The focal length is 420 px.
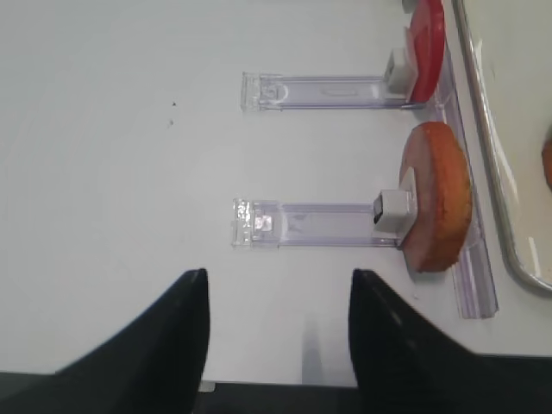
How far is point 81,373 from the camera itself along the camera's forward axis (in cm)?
6.8

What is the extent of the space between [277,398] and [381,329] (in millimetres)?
219

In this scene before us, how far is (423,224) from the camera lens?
10.01 inches

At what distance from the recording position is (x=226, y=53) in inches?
16.00

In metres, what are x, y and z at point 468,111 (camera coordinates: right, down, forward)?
(0.164, -0.066, 0.365)

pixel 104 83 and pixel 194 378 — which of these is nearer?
pixel 194 378

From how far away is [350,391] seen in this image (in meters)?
0.28

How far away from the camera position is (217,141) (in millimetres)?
364

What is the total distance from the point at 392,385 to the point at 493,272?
0.861 feet

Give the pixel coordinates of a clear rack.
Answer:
(316, 223)

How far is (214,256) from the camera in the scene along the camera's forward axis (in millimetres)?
319

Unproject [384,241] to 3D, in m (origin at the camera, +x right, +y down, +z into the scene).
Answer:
(0.080, 0.040, 0.316)

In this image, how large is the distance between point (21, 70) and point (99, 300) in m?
0.25

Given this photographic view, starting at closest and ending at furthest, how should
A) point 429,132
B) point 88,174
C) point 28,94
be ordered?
point 429,132, point 88,174, point 28,94

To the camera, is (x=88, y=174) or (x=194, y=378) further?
(x=88, y=174)

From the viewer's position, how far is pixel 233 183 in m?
0.35

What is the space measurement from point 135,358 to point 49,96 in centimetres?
38.6

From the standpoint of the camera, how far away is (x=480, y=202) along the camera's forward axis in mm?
330

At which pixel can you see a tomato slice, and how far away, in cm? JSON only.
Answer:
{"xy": [427, 48], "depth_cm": 31.6}
